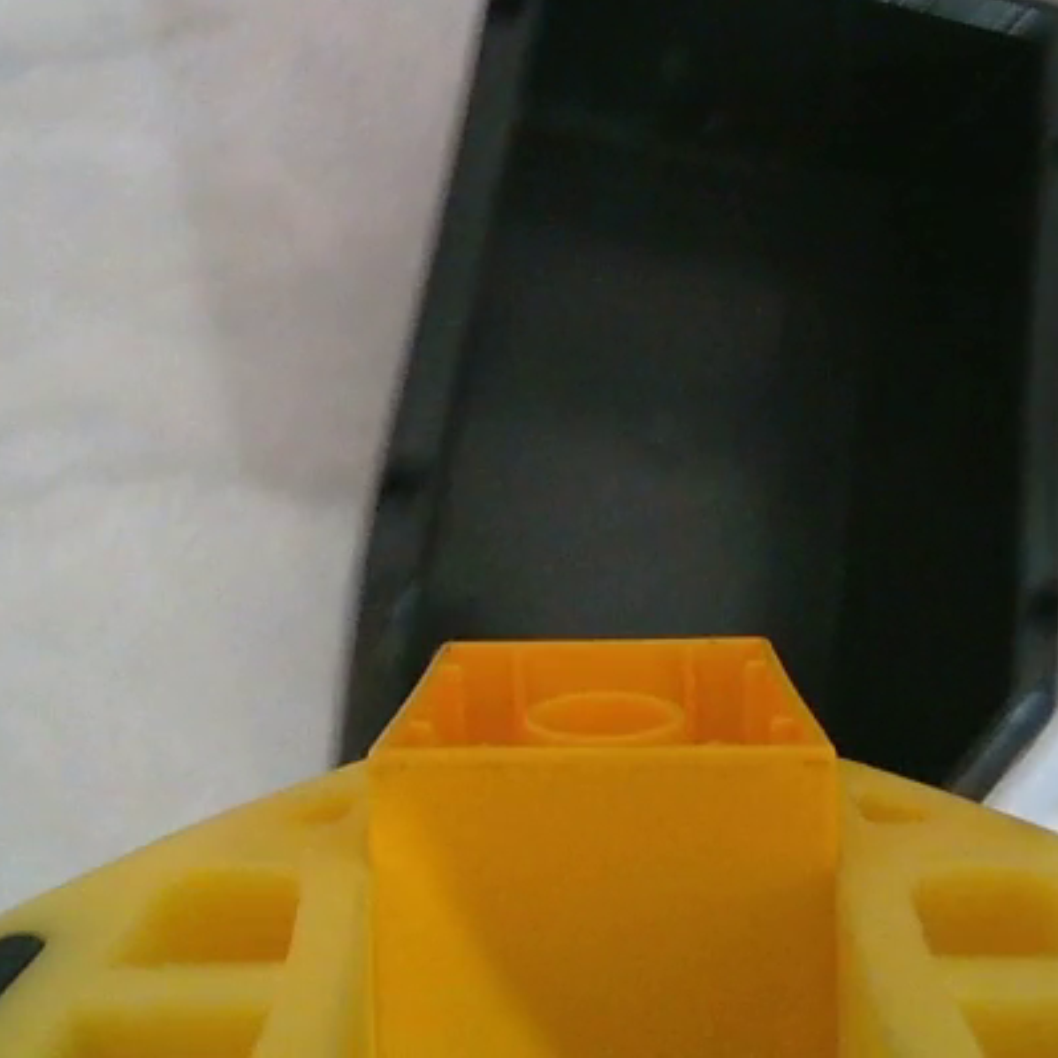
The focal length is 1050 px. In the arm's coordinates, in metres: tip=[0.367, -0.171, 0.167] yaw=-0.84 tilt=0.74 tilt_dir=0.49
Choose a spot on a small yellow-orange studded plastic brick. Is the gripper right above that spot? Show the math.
Small yellow-orange studded plastic brick: at (608, 820)
Where the gripper would land: (606, 818)
Offset right in the picture: about -0.006 m
Offset up in the picture: about 0.003 m
Picture right, in the arm's axes = (cos(yaw), sin(yaw)) = (cos(-0.84), sin(-0.84)) = (0.667, -0.745)
Picture up, in the arm's axes = (-sin(yaw), cos(yaw)) = (0.745, 0.667)
Move = offset right * picture right + offset up * picture up = -0.006 * (0.667, -0.745) + 0.003 * (0.745, 0.667) = (-0.002, 0.006) m
New position = tip + move = (0.367, -0.171) + (-0.002, 0.006) = (0.365, -0.165) m
Length of the move = sqrt((-0.002)^2 + 0.006^2) = 0.006 m
Lined up (within 0.02 m)? 0.006 < 0.02, so yes
